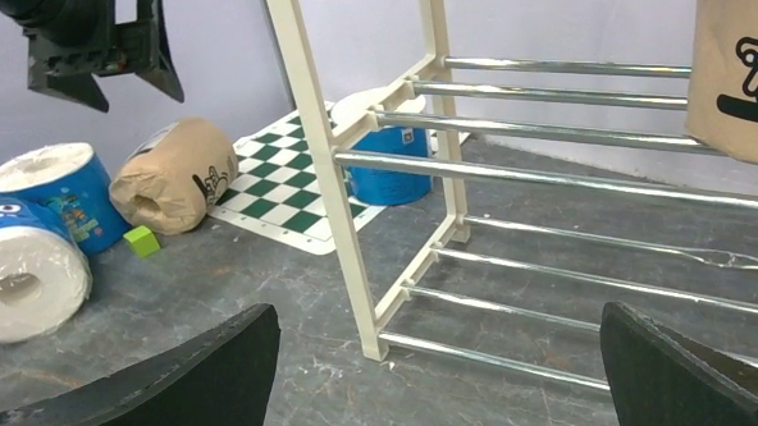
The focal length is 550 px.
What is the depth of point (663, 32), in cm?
57.7
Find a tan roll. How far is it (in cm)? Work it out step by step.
Pixel: (177, 173)
Edges: (137, 224), (216, 127)
Size in pixels = √((216 - 137)² + (224 - 127)²) = 125 px
True size ≈ 14.7 cm
Distance = focal length × true size / size in pixels = 550 × 14.7 / 125 = 64.7 cm
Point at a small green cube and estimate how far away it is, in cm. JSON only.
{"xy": [142, 242], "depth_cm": 61.9}
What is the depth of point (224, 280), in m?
0.573
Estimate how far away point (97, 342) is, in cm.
51.8
